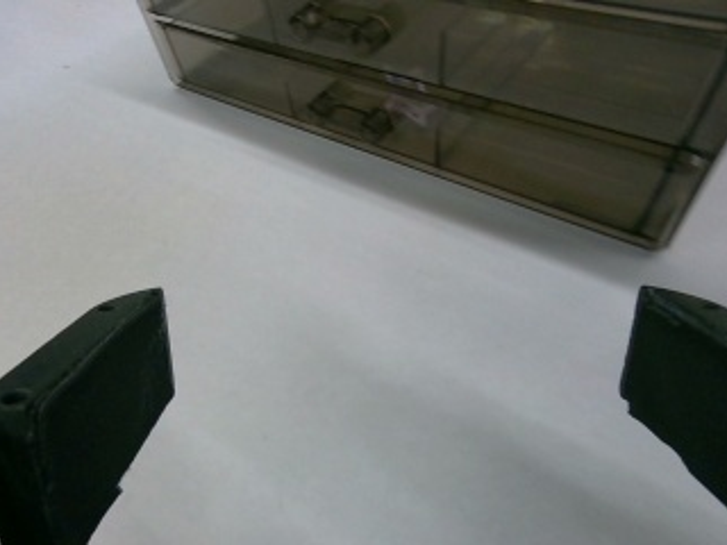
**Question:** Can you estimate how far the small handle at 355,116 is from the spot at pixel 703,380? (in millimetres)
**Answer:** 152mm

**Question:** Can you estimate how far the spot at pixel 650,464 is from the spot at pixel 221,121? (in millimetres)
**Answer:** 212mm

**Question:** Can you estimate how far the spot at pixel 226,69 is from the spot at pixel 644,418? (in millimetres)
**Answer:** 208mm

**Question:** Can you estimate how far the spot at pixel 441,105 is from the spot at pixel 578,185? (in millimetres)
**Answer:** 52mm

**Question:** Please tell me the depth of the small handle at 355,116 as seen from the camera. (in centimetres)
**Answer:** 19.4cm

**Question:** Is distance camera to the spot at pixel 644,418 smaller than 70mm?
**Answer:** no

